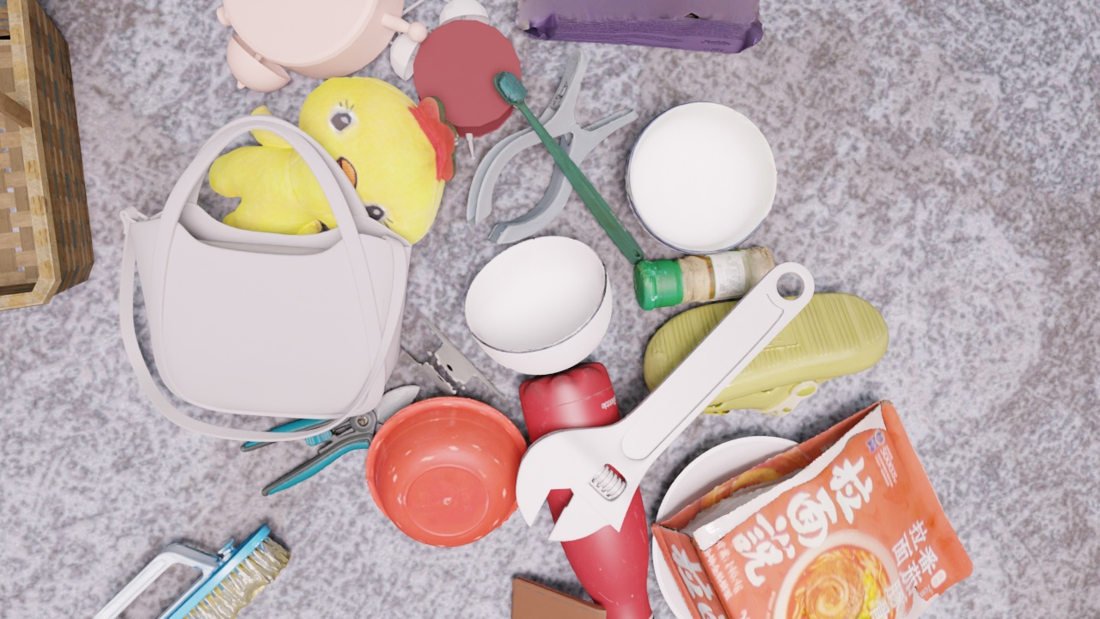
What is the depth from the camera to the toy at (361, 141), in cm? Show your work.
Edge pixels: (214, 160), (453, 177)
True size across the line of sight ≈ 18.2 cm
Size in pixels = √((453 - 214)² + (177 - 160)²) = 240 px
Focal length ≈ 790 px
Distance = focal length · true size / size in pixels = 790 · 18.2 / 240 = 59.9 cm
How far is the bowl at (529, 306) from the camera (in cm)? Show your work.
Edge pixels: (463, 306), (612, 306)
True size across the line of sight ≈ 11.5 cm
Size in pixels = 612 - 463 = 149 px
Distance = focal length · true size / size in pixels = 790 · 11.5 / 149 = 61.0 cm
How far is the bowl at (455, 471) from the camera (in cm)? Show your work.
Edge pixels: (366, 457), (522, 457)
True size across the line of sight ≈ 12.0 cm
Size in pixels = 522 - 366 = 156 px
Distance = focal length · true size / size in pixels = 790 · 12.0 / 156 = 60.8 cm
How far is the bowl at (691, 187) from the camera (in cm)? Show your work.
Edge pixels: (625, 179), (777, 179)
True size across the line of sight ≈ 12.2 cm
Size in pixels = 777 - 625 = 152 px
Distance = focal length · true size / size in pixels = 790 · 12.2 / 152 = 63.4 cm
